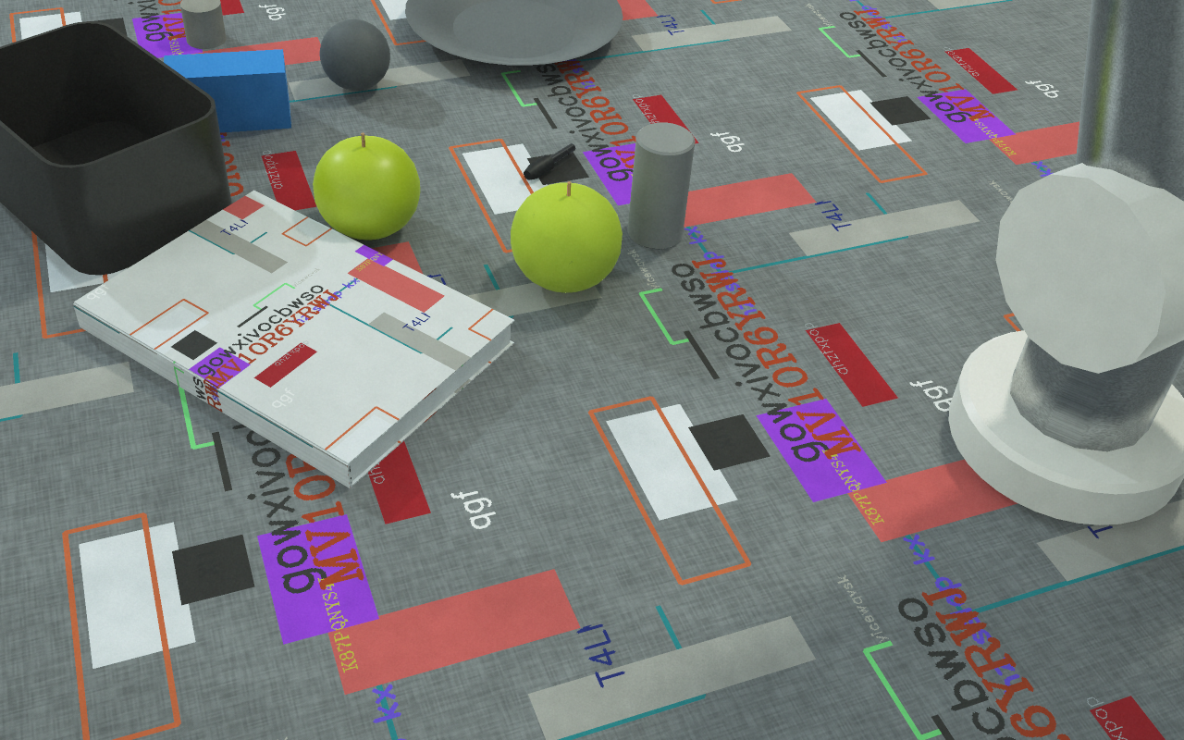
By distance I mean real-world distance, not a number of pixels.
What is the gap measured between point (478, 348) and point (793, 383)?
203mm

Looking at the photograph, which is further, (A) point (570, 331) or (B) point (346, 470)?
(A) point (570, 331)

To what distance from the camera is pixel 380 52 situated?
3.321ft

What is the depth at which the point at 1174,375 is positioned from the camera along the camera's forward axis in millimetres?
711

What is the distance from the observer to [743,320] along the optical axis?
0.854 metres

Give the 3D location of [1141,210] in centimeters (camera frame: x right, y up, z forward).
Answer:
(26.8, 7.8, 61.4)

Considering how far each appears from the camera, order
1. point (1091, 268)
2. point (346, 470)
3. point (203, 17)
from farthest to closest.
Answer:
1. point (203, 17)
2. point (346, 470)
3. point (1091, 268)

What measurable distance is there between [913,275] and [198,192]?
506 mm

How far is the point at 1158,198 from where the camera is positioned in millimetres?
621

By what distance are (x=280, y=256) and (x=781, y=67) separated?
19.59 inches

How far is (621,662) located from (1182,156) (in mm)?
375

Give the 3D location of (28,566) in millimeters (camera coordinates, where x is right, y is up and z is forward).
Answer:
(-301, -105, 672)

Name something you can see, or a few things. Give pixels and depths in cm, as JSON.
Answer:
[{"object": "block", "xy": [240, 87], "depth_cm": 96.2}, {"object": "ball", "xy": [354, 55], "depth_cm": 100.1}]

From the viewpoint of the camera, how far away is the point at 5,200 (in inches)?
35.15

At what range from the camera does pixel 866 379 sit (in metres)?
0.817

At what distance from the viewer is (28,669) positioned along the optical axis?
0.626m

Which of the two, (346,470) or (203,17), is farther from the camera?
(203,17)

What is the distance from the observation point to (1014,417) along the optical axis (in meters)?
0.748
